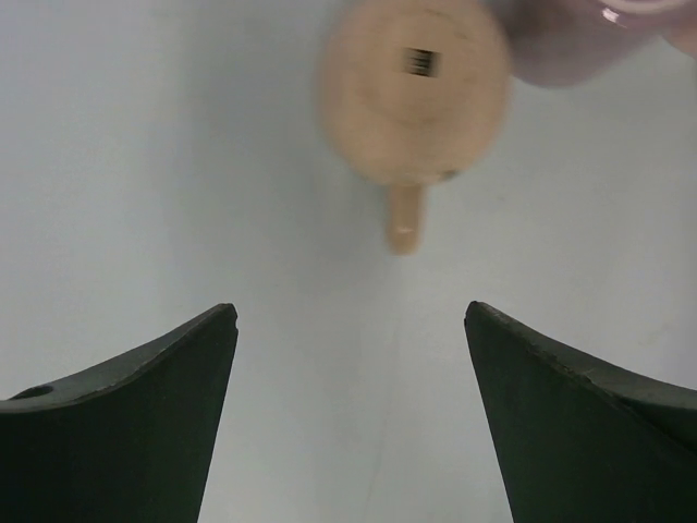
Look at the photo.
measured depth of the spot at pixel column 572, row 29	20.7cm
extra camera distance the spot at pixel column 439, row 211 compared to the spot at pixel column 173, row 394	18.1cm
depth of the spot at pixel column 618, row 73	26.1cm
sensor-to-spot at pixel column 270, row 253 distance	28.9cm
